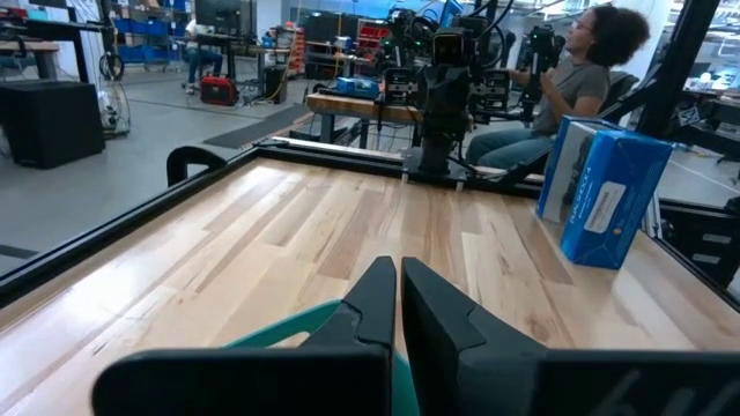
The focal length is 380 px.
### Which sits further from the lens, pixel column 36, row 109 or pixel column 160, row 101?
pixel column 160, row 101

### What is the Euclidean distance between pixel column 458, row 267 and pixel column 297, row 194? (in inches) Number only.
12

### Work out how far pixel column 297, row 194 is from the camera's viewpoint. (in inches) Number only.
24

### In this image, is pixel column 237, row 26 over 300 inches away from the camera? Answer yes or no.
no

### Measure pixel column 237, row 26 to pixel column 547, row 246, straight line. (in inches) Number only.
213

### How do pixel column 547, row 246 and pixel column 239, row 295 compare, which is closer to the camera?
pixel column 239, row 295

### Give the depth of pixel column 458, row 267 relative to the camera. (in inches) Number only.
18

